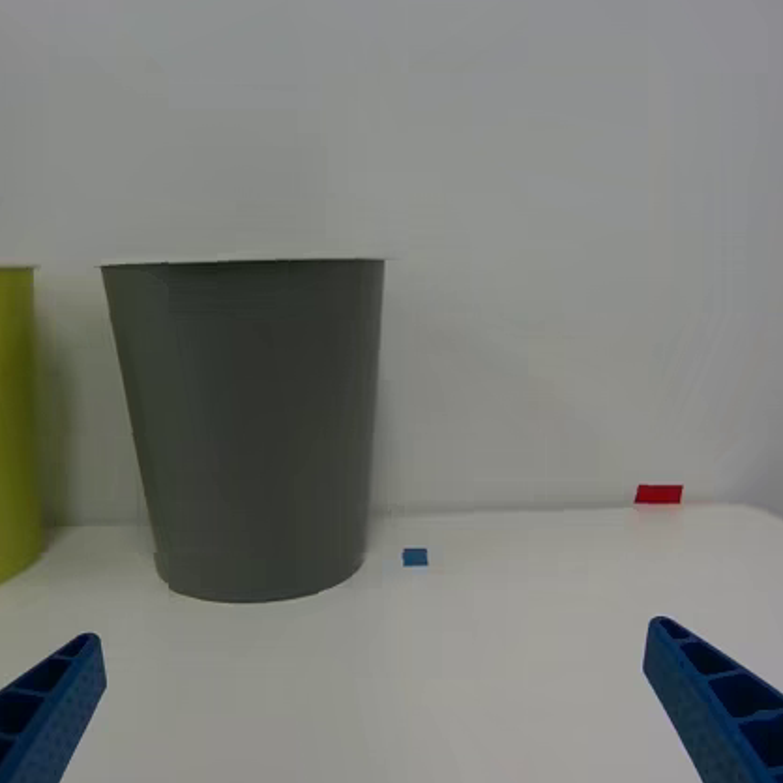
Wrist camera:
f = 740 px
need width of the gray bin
16.5 centimetres.

